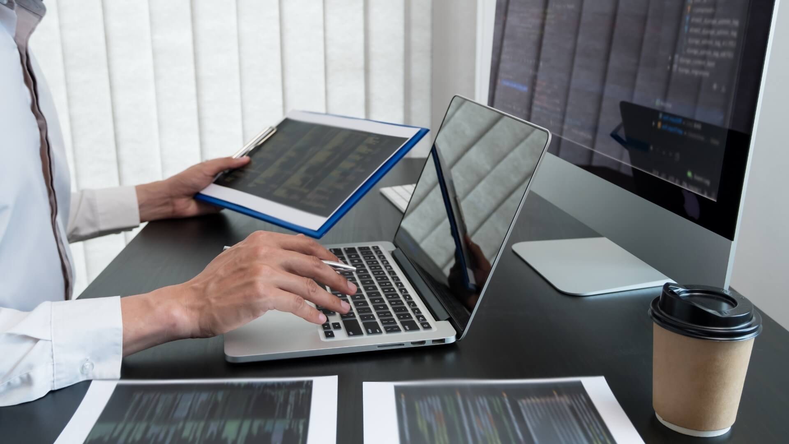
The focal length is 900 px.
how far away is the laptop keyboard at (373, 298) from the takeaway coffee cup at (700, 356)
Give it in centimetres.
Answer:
33.7 centimetres
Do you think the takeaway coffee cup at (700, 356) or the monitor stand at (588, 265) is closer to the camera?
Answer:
the takeaway coffee cup
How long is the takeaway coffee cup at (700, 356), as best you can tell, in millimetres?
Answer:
115 millimetres
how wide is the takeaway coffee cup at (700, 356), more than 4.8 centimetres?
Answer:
yes
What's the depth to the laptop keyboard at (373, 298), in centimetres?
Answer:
90.2 centimetres
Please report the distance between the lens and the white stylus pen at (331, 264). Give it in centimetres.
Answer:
89.9 centimetres
